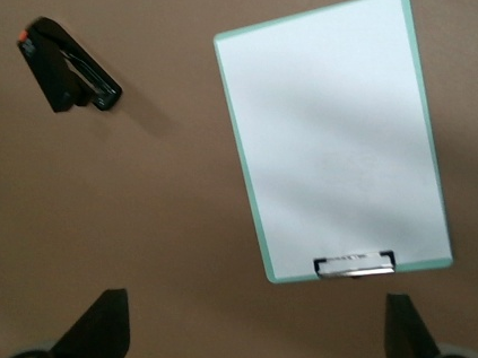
Q: Looking at the picture, what's the actual width of the white clipboard (centimetres)? Just the number.
A: 22.0
Q: What's the distance to the white clipboard from the camera position (centimetres)? Just the number.
A: 49.0
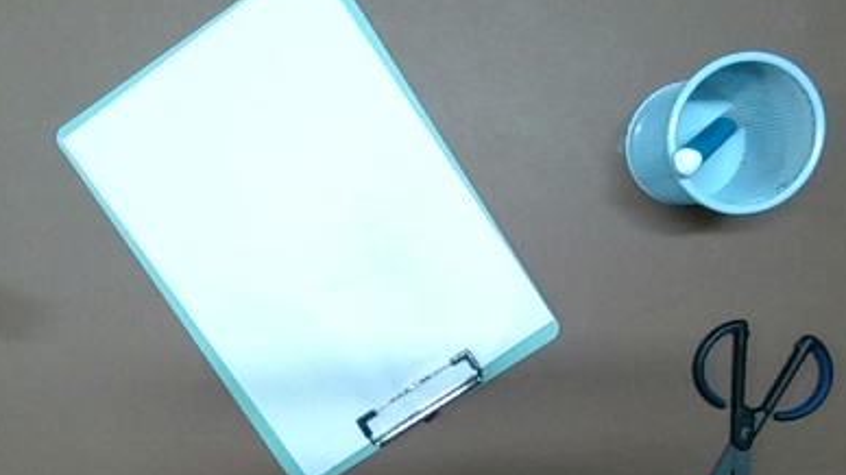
Q: What's the distance to the white clipboard from the camera position (centimetres)? Just the number.
A: 58.1
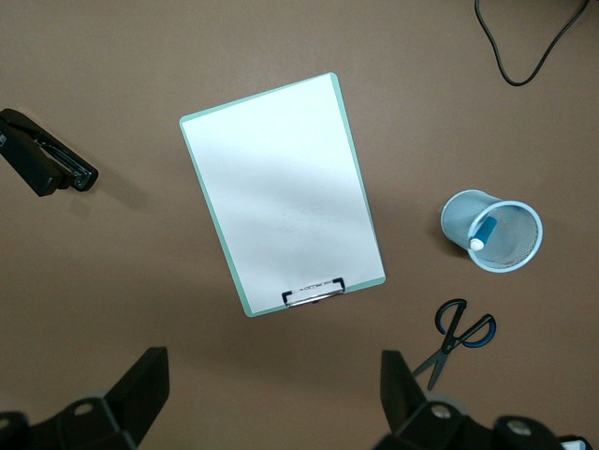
Q: What's the distance to the scissors from the camera position (centimetres)? Just the number.
A: 57.6
